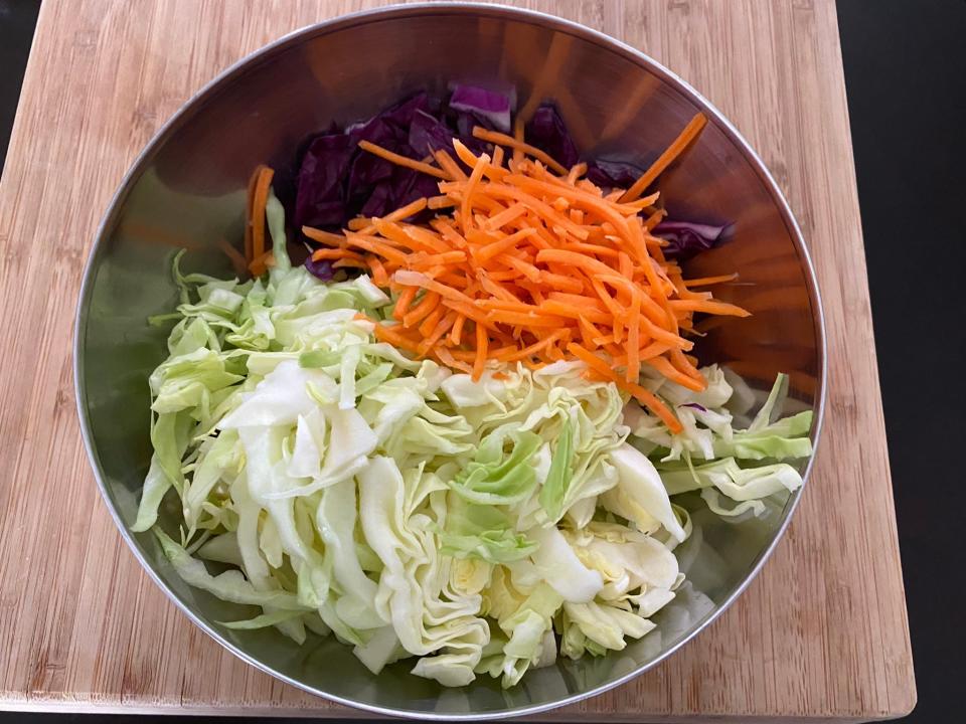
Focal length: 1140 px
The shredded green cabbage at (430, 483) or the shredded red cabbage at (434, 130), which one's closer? shredded green cabbage
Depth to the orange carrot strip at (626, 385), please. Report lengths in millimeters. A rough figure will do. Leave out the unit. 439
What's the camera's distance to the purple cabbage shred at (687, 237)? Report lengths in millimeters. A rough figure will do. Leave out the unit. 475
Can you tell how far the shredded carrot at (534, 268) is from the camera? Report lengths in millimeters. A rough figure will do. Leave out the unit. 436
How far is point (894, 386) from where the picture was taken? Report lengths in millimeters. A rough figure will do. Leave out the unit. 630
